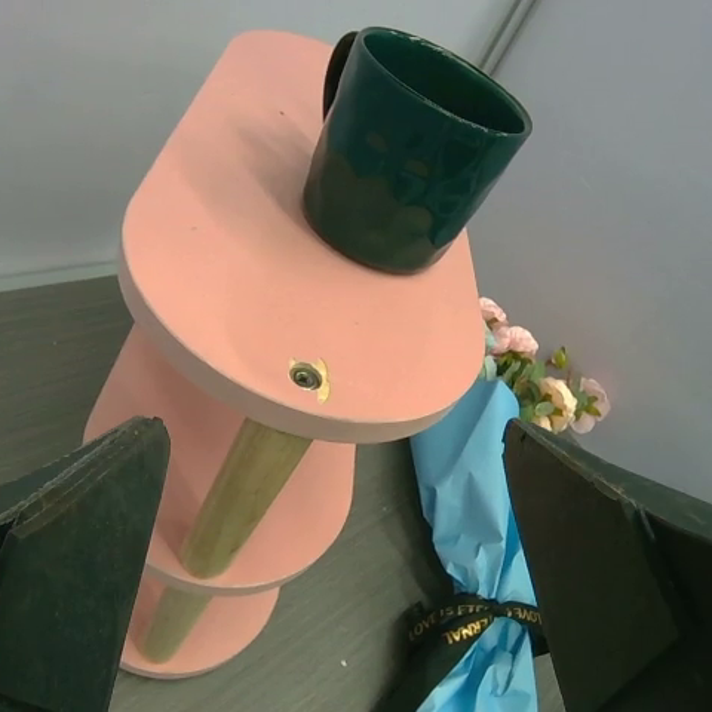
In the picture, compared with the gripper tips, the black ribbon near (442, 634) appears lower.
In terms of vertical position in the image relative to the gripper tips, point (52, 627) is further down.
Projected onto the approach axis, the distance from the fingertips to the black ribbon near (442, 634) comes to 5.6 centimetres.
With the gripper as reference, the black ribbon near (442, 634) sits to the right.
